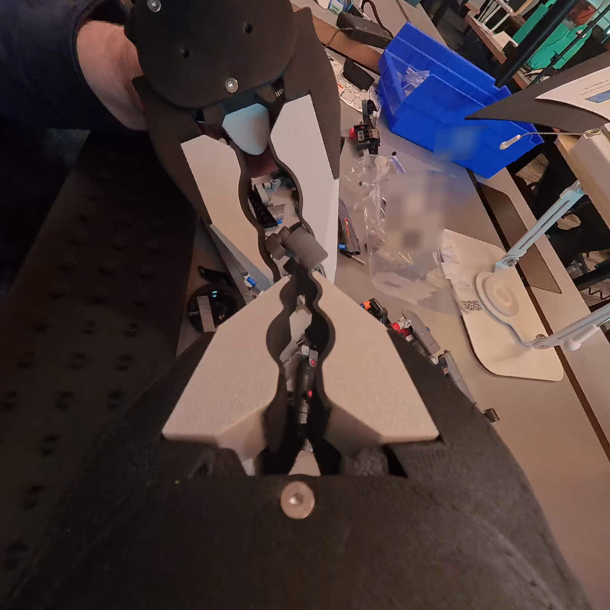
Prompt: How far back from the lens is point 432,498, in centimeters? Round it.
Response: 5 cm

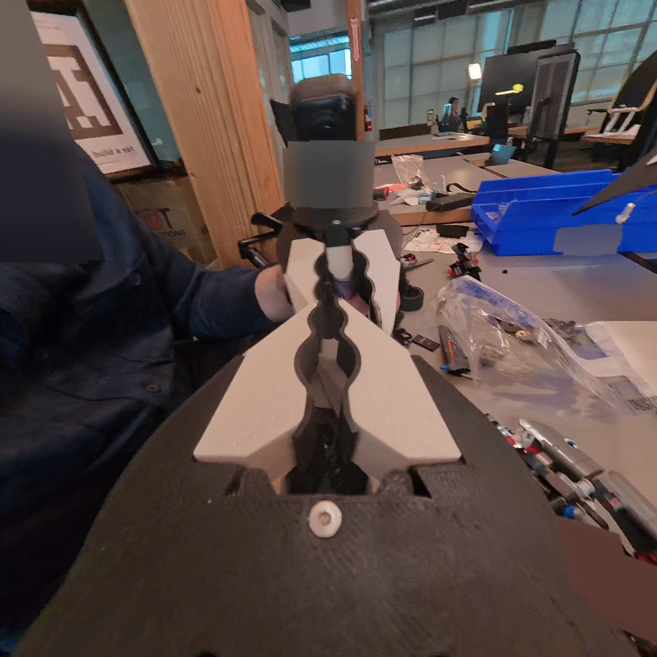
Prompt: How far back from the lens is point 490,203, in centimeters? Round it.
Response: 65 cm

